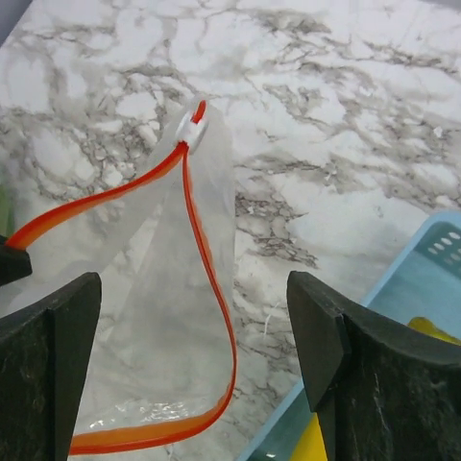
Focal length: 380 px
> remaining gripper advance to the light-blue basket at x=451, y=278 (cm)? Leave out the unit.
10.2
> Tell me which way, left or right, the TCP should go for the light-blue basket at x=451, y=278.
right
